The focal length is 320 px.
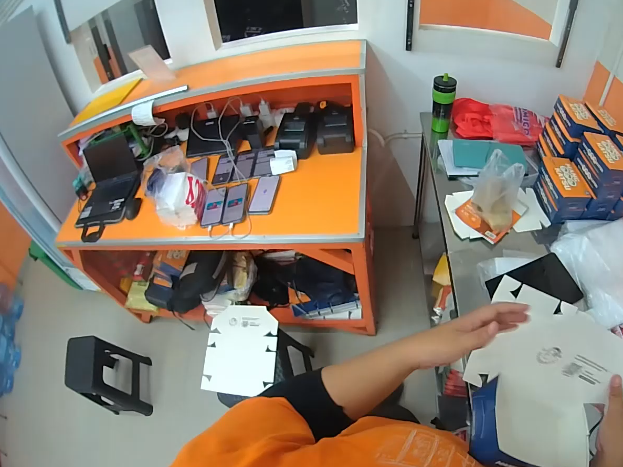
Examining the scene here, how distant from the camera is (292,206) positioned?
3.268 ft

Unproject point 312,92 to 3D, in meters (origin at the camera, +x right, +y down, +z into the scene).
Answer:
(-0.017, -0.573, 1.233)

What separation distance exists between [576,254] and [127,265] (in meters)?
2.01

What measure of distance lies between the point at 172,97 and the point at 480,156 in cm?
110.8

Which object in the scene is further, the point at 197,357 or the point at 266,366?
the point at 197,357

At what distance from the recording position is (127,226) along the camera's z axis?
110.1 centimetres

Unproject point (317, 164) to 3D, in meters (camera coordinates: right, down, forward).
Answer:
(0.017, -0.241, 1.116)

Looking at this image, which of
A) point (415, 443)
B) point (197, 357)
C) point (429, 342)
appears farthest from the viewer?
point (197, 357)

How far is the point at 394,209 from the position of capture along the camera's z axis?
178.4 centimetres

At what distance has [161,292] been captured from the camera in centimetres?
149.5

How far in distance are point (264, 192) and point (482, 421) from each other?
90.7 centimetres

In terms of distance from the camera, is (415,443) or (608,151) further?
(608,151)

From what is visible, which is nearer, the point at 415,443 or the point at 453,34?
the point at 415,443

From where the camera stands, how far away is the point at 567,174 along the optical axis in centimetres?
73.1

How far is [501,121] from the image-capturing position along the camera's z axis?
997 millimetres

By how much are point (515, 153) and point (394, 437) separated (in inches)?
40.61

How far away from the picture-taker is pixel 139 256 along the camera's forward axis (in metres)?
1.65

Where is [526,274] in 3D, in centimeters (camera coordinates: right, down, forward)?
(176.6, 35.0, 222.3)

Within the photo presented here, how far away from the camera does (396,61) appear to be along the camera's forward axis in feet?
3.58

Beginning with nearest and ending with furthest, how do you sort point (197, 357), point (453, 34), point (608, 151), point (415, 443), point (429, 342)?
1. point (415, 443)
2. point (429, 342)
3. point (608, 151)
4. point (453, 34)
5. point (197, 357)

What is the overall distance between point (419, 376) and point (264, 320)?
714mm

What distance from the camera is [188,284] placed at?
141.2cm

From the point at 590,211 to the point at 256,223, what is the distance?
105.3 cm
